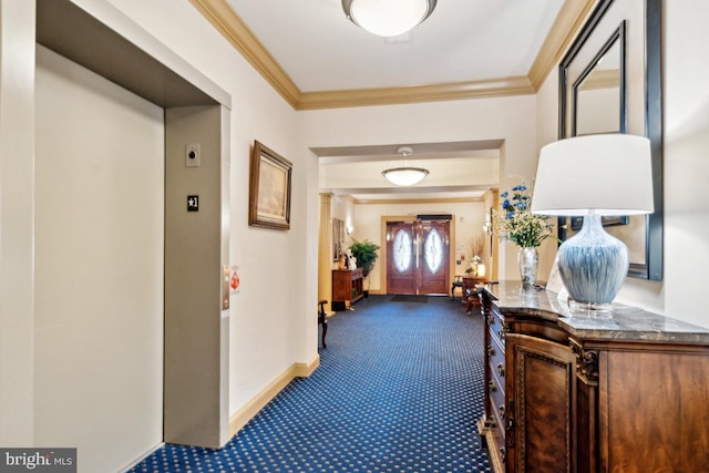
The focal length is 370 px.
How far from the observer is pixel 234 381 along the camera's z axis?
2.60 m

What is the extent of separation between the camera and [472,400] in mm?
3119

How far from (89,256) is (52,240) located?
20 centimetres

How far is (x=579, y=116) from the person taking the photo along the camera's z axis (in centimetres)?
225

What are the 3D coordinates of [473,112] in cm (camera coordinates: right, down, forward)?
(109, -114, 338)

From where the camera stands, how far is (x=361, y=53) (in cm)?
288

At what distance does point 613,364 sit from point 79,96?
8.41 ft

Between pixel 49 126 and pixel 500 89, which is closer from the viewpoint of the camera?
pixel 49 126

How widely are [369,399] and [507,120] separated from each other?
9.01 feet

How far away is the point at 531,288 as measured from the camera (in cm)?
231

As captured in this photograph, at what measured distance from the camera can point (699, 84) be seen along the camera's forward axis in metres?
1.27

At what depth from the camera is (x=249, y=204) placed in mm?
2771

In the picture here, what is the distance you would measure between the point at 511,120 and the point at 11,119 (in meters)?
3.35

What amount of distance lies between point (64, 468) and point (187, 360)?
775 mm

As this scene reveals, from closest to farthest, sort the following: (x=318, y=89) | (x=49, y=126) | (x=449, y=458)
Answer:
(x=49, y=126) < (x=449, y=458) < (x=318, y=89)

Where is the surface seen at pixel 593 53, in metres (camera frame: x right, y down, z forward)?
(1.35, -1.04, 2.08)

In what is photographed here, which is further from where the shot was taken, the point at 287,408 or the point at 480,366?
the point at 480,366

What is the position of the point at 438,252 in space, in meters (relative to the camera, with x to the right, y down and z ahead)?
(2.32, 0.43, 10.21)

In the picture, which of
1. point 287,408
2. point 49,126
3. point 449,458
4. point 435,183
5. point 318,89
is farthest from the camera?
point 435,183

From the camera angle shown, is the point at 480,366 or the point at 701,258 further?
the point at 480,366

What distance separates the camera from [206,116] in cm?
237

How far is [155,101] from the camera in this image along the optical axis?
7.55 ft

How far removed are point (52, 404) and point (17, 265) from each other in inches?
37.1
